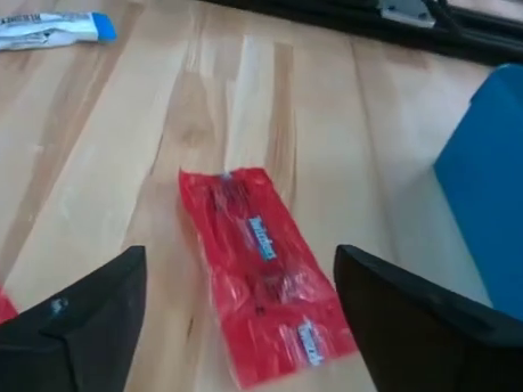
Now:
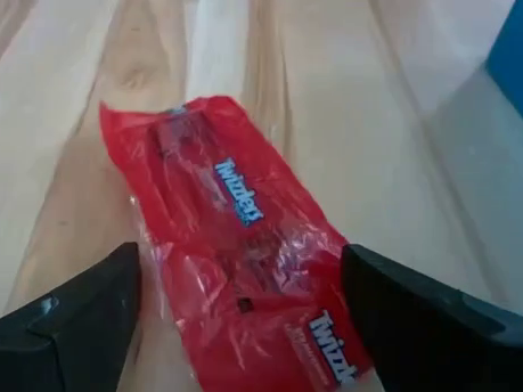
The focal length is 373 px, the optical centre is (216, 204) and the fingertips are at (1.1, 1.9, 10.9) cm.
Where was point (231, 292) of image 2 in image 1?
[252, 302]
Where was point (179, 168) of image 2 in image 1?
[226, 217]
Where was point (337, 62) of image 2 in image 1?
[333, 148]
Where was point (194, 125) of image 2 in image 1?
[237, 189]
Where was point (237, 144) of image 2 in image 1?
[264, 205]
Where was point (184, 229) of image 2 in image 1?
[226, 258]
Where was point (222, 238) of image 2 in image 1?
[250, 267]
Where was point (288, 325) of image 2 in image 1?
[285, 326]
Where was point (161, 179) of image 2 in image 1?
[214, 223]
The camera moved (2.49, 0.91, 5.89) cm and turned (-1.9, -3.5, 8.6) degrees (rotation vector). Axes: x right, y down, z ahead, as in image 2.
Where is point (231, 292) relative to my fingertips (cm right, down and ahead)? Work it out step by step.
In image 1: (252, 302)
Lens distortion: small
Without the rotation = (252, 302) rotated by (1.9, 3.5, -8.6) degrees = (288, 282)
Parallax in x = 288 − 231 = 57 px
Pixels from centre = 288 − 216 = 72 px
Depth = (focal length × move right − pixels from centre × move ahead) ÷ parallax = (373 × 2.49 − 72 × 5.89) ÷ 57 = (928.77 − 424.08) ÷ 57 = 504.69 ÷ 57 = 8.9 cm
Right of the camera = (x − centre x) × depth ÷ focal length = (231 − 216) × 8.9 ÷ 373 = 0.4 cm
Down from the camera = (y − centre y) × depth ÷ focal length = (292 − 204) × 8.9 ÷ 373 = 2.1 cm
From the fingertips = (right, down, depth) − fingertips = (0.4, 2.1, 8.9) − (1.1, 1.9, 10.9) = (-0.7, 0.2, -2.0) cm
Between the fingers? yes
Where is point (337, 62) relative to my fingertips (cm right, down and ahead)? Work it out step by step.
In image 1: (333, 148)
Lens distortion: small
Without the rotation = (333, 148) rotated by (1.9, 3.5, -8.6) degrees = (348, 115)
Parallax in y = 115 − 62 = 53 px
Pixels from centre = 115 − 204 = -89 px
Depth = (focal length × move down − pixels from centre × move ahead) ÷ parallax = (373 × 0.91 − (-89) × 5.89) ÷ 53 = (339.43 − (-524.21)) ÷ 53 = 863.64 ÷ 53 = 16.3 cm
Right of the camera = (x − centre x) × depth ÷ focal length = (337 − 216) × 16.3 ÷ 373 = 5.3 cm
Down from the camera = (y − centre y) × depth ÷ focal length = (62 − 204) × 16.3 ÷ 373 = -6.2 cm
From the fingertips = (right, down, depth) − fingertips = (5.3, -6.2, 16.3) − (1.1, 1.9, 10.9) = (4.2, -8.1, 5.4) cm
Between the fingers? no
